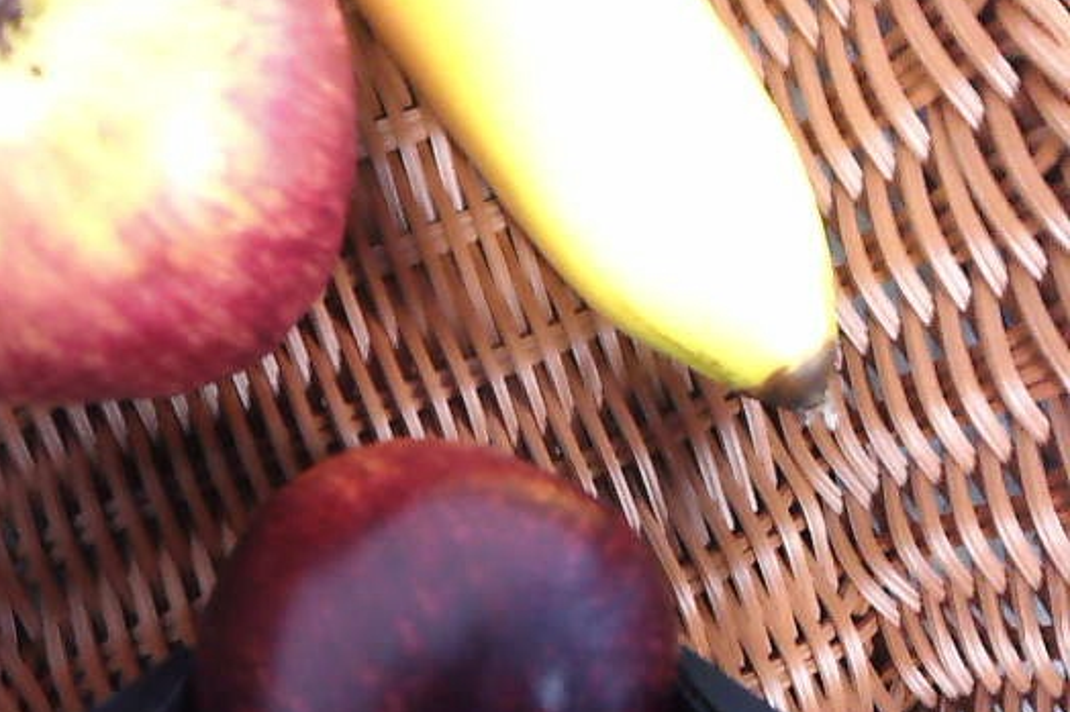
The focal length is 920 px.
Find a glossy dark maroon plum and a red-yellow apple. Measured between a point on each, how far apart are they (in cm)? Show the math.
Glossy dark maroon plum: pixel (438, 672), depth: about 9.2 cm
Red-yellow apple: pixel (60, 176), depth: about 8.9 cm
Difference across the image: about 6.1 cm
Depth difference = 9.2 - 8.9 = 0.3 cm
Distance = sqrt(difference across the image^2 + depth difference^2) = sqrt(6.1^2 + 0.3^2) = 6.1 cm
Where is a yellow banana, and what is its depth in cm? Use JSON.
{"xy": [587, 78], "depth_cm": 11.9}
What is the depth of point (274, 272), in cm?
10.6
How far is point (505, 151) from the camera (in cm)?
12.6
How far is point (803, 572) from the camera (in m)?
0.158
